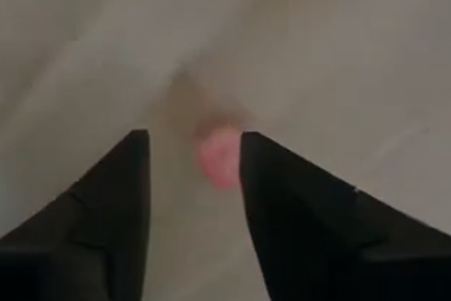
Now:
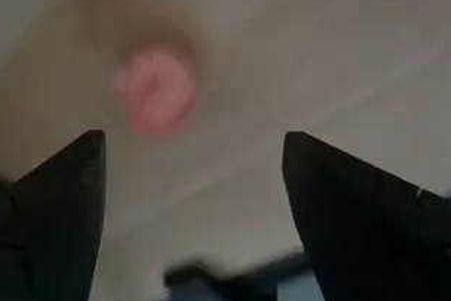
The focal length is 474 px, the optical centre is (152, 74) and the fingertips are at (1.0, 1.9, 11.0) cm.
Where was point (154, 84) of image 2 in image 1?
[224, 152]
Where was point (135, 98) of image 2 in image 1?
[210, 162]
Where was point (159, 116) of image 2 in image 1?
[227, 174]
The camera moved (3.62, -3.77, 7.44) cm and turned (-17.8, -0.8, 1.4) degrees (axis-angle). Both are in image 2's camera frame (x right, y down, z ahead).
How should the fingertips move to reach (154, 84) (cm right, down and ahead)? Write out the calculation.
In image 1: (224, 152)
Lens distortion: small
With the camera's turn undone = (224, 152) rotated by (17.8, 0.8, -1.4) degrees = (231, 2)
Parallax in y = 2 − 84 = -82 px
Pixels from centre = 2 − 74 = -72 px
Depth = (focal length × move down − pixels from centre × move ahead) / parallax = (474 × (-3.77) − (-72) × 7.44) / (-82) = (-1786.98 − (-535.68)) / (-82) = -1251.3 / (-82) = 15.3 cm
Right of the camera = (x − centre x) × depth / focal length = (154 − 152) × 15.3 / 474 = 0.1 cm
Down from the camera = (y − centre y) × depth / focal length = (84 − 74) × 15.3 / 474 = 0.3 cm
Offset = (right, down, depth) − fingertips = (0.1, 0.3, 15.3) − (1.0, 1.9, 11.0) = (-0.9, -1.6, 4.3) cm
Between the fingers? no
